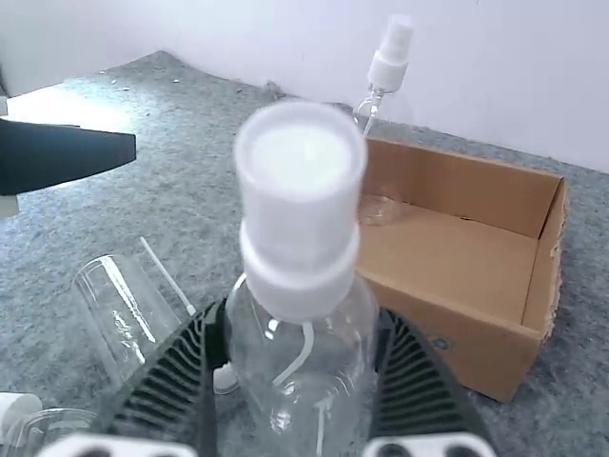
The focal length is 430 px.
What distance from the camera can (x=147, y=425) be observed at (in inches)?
3.18

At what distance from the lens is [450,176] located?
13.35 inches

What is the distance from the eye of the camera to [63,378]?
244 millimetres

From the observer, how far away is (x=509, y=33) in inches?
16.70

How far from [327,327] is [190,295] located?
0.21 m

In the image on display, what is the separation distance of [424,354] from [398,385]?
1.2 centimetres

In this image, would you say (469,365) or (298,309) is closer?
(298,309)

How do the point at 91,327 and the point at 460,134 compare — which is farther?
the point at 460,134

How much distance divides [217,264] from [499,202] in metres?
0.22

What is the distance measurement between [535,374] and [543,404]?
0.061 feet

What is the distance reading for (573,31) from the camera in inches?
15.54

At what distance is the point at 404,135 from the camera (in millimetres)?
336

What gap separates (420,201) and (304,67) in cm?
31.6

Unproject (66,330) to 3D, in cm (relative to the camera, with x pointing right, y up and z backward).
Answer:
(-15.8, -6.5, -27.4)

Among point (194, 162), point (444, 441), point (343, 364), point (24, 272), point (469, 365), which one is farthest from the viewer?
point (194, 162)

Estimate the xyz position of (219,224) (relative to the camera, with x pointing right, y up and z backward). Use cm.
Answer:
(-7.9, 0.4, -35.8)

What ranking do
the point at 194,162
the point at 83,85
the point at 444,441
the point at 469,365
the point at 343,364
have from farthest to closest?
the point at 83,85 → the point at 194,162 → the point at 469,365 → the point at 343,364 → the point at 444,441

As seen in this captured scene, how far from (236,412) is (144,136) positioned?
0.35m

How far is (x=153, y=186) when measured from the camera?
0.40 meters

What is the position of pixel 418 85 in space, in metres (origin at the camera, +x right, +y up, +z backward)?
(0.124, 0.171, -0.509)

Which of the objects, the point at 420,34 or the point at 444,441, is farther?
the point at 420,34

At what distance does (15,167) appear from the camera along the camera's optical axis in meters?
0.15

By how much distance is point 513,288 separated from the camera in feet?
1.00
